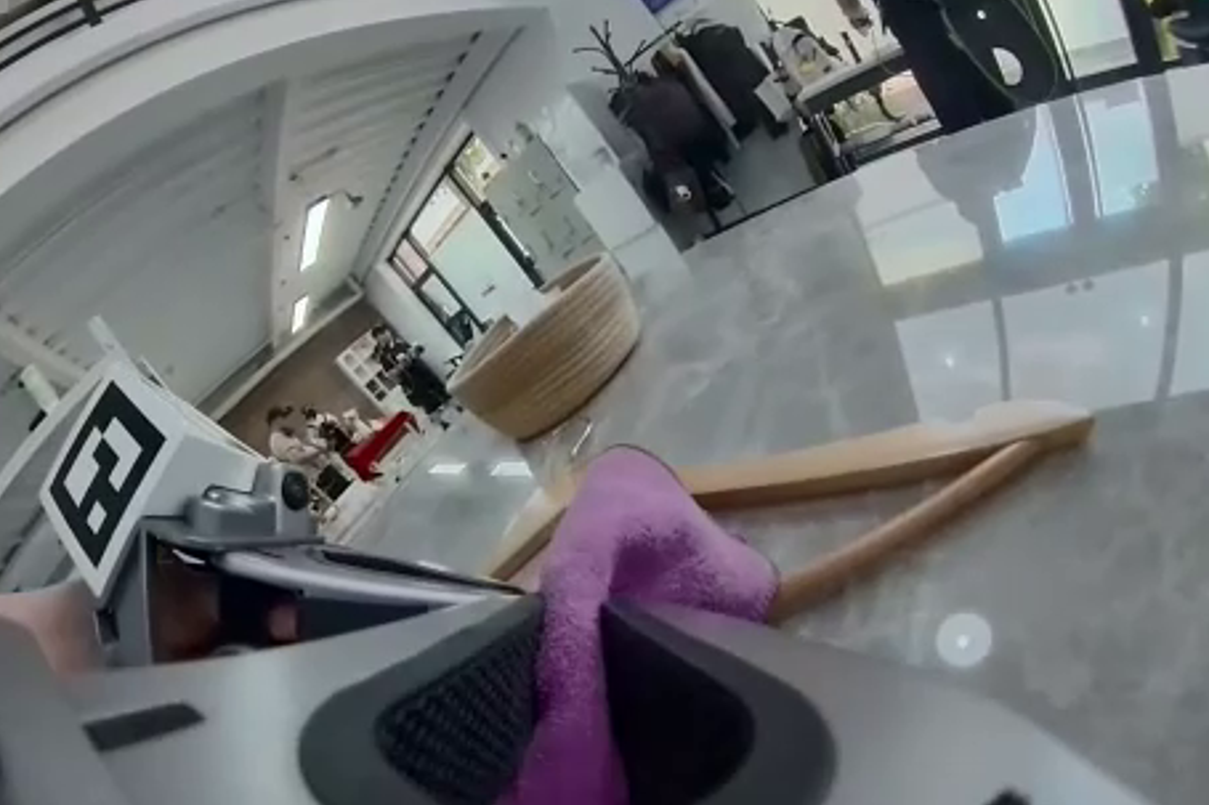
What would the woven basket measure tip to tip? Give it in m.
Around 0.194 m, longest side.
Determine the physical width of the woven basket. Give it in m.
0.085 m or so.
